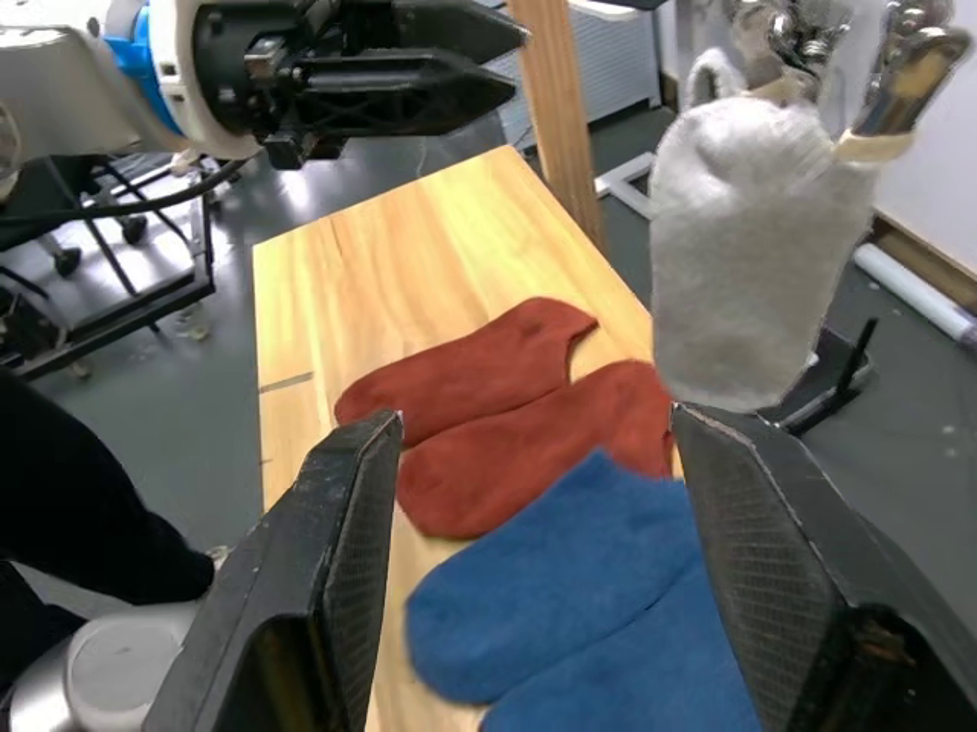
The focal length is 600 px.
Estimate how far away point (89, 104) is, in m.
0.234
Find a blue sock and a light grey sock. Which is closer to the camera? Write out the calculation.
Blue sock: at (599, 548), depth ≈ 30.2 cm
Light grey sock: at (760, 217), depth ≈ 23.9 cm
Depths: 23.9 < 30.2
Answer: light grey sock
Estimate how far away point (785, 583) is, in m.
0.066
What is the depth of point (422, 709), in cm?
28.3
